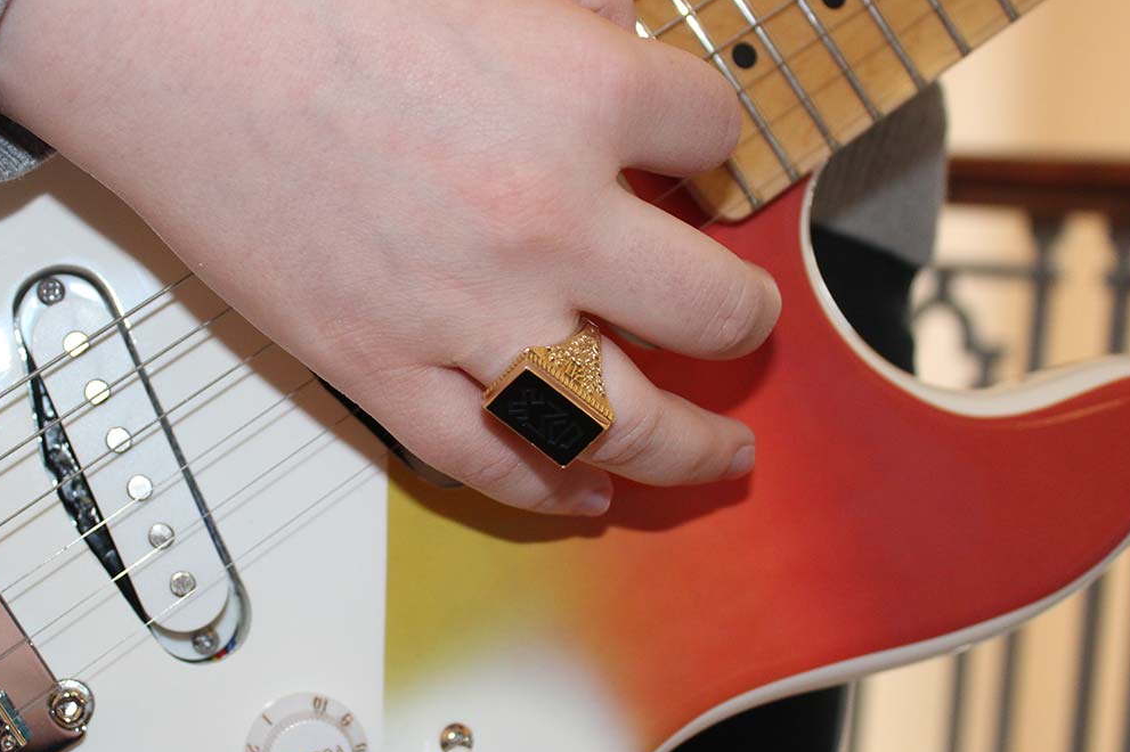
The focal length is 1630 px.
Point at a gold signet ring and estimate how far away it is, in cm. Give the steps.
Location: (554, 394)
Edge pixels: (528, 442), (595, 324)
Size in pixels = √((595 − 528)² + (442 − 324)²) = 136 px
True size ≈ 2.4 cm
Depth = focal length × true size ÷ size in pixels = 1630 × 2.4 ÷ 136 = 28.8 cm
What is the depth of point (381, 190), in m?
0.28
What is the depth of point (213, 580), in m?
0.34
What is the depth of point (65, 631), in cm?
33.0
